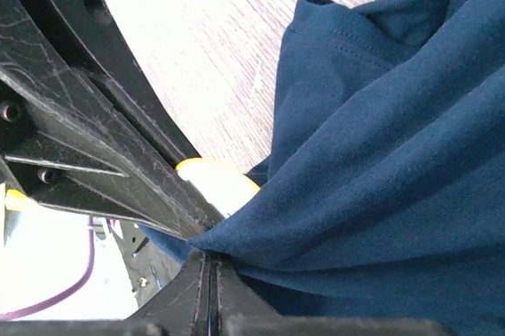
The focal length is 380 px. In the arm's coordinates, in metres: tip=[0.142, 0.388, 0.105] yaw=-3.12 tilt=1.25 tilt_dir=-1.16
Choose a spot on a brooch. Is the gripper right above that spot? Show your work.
Brooch: pixel (222, 185)
Going straight down, the gripper lands at: (333, 265)
Offset right in the picture ≈ 0.026 m (measured parallel to the ground, though from here the point appears left of the landing spot)
Offset up in the picture ≈ 0.020 m
Picture right, in the arm's axes = (cos(yaw), sin(yaw)) = (cos(-3.12), sin(-3.12)) = (-1.000, -0.022)
Picture up, in the arm's axes = (-sin(yaw), cos(yaw)) = (0.022, -1.000)
Move = offset right × picture right + offset up × picture up = 0.026 × (-1.000, -0.022) + 0.020 × (0.022, -1.000) = (-0.026, -0.021) m
Target = tip + move = (0.142, 0.388) + (-0.026, -0.021) = (0.116, 0.367) m
Distance to move = √((-0.026)² + (-0.021)²) = 0.033 m
Lined up (within 0.02 m)? 0.033 ≥ 0.02, so no
